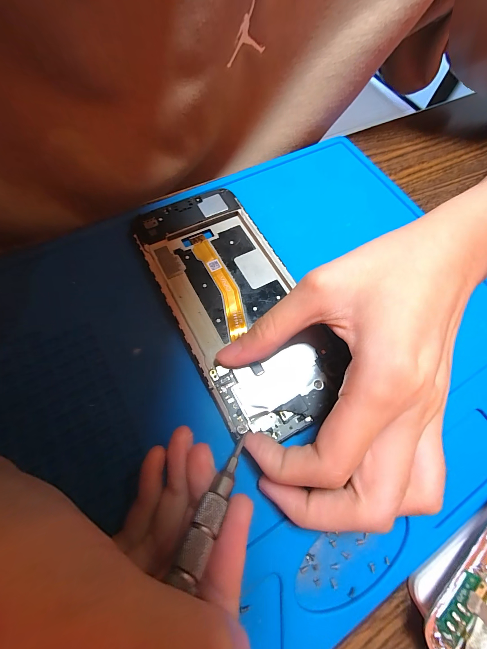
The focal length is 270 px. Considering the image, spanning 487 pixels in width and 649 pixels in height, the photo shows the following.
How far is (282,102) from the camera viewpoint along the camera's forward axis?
21.2cm

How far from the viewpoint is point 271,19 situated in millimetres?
176

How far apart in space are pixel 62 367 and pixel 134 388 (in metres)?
0.038

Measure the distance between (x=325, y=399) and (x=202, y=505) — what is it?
70 millimetres

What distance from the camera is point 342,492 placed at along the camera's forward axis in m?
0.099

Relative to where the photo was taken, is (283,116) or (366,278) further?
(283,116)

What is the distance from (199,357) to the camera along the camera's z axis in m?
0.135

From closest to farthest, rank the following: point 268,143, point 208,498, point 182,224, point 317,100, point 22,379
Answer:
point 208,498, point 22,379, point 182,224, point 317,100, point 268,143

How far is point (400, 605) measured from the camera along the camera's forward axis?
0.108 metres

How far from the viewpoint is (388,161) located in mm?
210

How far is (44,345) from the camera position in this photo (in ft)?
0.450

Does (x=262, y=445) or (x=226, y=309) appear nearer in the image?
(x=262, y=445)

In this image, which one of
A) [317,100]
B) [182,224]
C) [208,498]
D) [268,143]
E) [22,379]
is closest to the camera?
[208,498]

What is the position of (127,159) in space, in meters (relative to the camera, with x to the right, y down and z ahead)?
(-0.095, -0.135, 0.221)

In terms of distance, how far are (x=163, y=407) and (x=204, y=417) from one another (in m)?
0.020

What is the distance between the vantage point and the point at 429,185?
0.664 feet

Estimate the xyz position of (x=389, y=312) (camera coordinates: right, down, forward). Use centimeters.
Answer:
(5.4, -0.4, 10.0)

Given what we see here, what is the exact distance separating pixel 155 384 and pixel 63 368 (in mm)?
46

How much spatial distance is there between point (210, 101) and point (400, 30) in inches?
4.94

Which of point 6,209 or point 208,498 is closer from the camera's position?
point 208,498

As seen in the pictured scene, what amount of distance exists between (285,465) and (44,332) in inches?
5.31

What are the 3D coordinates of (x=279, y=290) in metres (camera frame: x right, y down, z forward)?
(0.021, -0.020, 0.156)

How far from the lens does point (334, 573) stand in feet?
0.359
